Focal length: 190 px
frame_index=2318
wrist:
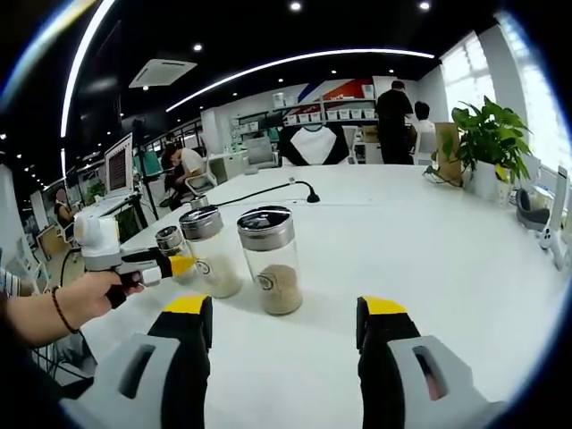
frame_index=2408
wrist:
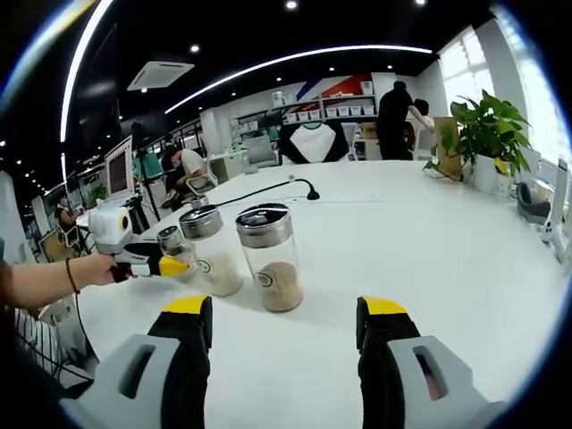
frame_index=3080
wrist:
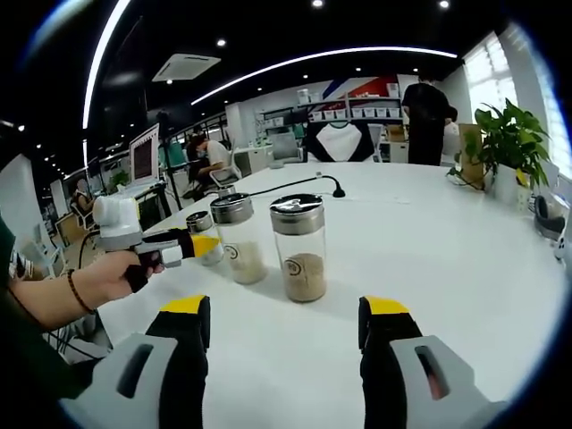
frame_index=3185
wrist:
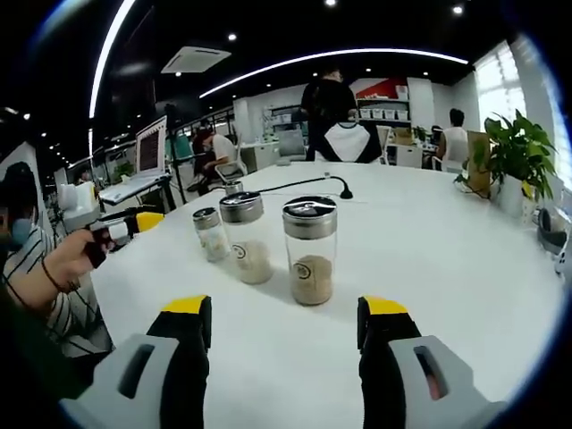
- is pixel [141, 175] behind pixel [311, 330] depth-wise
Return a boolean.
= True
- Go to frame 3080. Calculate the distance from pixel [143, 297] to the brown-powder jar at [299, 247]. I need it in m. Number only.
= 0.28
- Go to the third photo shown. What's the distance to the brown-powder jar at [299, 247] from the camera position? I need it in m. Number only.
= 0.18
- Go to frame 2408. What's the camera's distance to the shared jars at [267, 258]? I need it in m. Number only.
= 0.17
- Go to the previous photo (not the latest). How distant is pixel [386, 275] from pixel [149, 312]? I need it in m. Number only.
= 0.35
